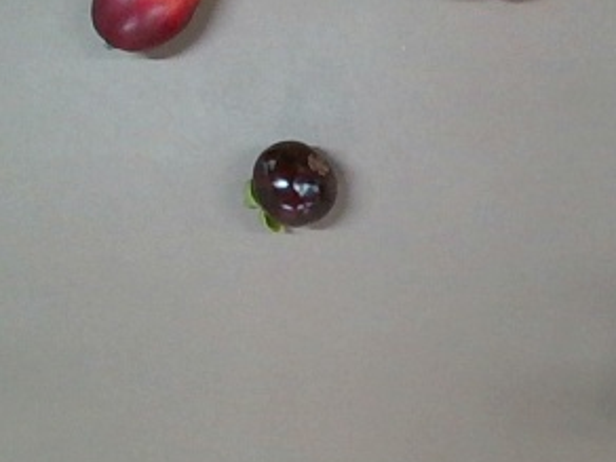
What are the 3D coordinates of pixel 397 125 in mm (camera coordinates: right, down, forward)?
(67, -78, 604)

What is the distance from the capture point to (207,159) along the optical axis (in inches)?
24.97

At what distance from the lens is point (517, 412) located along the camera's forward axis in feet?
1.977

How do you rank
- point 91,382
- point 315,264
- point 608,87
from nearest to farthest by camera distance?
1. point 608,87
2. point 315,264
3. point 91,382

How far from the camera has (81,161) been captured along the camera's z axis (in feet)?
2.147

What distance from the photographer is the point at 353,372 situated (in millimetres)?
625

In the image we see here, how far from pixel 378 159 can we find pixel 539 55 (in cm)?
13.9

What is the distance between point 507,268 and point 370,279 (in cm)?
10.3

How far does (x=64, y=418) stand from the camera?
2.216 feet

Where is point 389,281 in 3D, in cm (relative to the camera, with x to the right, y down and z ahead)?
(6.2, 3.8, 61.4)

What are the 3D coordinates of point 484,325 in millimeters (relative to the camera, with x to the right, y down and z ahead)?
(132, 71, 602)

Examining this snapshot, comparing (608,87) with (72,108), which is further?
(72,108)

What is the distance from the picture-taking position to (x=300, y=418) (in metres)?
0.637

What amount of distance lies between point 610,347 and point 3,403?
478 millimetres

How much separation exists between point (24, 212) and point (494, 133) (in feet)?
1.198

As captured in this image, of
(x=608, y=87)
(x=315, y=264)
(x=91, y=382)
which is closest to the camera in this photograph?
(x=608, y=87)

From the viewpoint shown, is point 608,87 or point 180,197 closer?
point 608,87

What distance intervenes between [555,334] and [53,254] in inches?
15.36

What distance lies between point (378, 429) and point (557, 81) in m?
0.295

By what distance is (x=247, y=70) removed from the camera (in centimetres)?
62.2

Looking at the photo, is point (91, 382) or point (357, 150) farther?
point (91, 382)

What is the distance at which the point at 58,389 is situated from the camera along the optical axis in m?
0.674

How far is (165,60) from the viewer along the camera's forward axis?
0.635 meters
